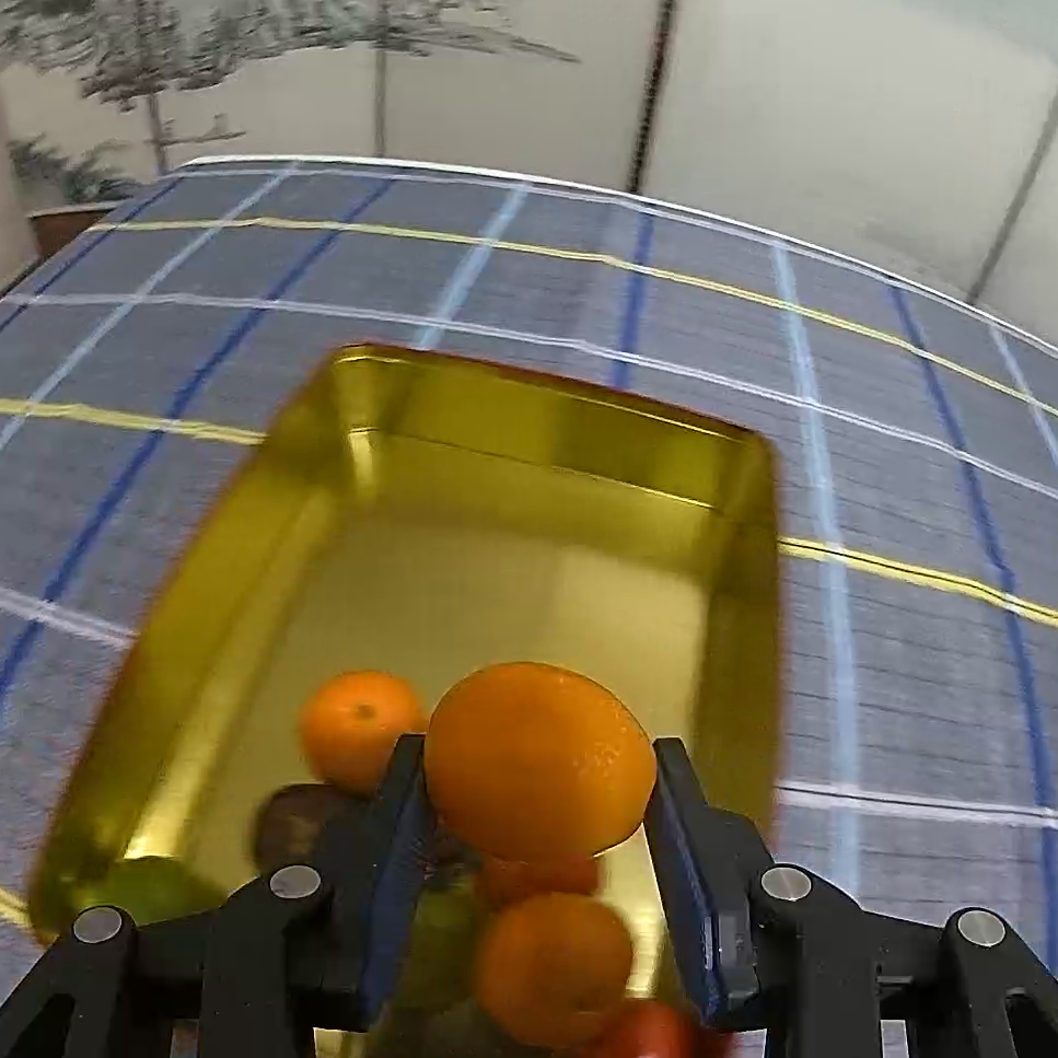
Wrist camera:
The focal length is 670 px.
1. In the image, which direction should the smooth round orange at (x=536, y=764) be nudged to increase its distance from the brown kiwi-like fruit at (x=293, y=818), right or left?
Right.
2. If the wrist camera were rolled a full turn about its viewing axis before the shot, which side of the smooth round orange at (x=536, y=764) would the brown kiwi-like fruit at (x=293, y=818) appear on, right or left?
Left.
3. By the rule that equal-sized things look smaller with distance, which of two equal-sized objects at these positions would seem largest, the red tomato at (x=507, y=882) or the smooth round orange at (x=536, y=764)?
The smooth round orange.
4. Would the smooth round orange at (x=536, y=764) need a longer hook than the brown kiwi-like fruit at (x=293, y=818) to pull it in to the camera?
No.
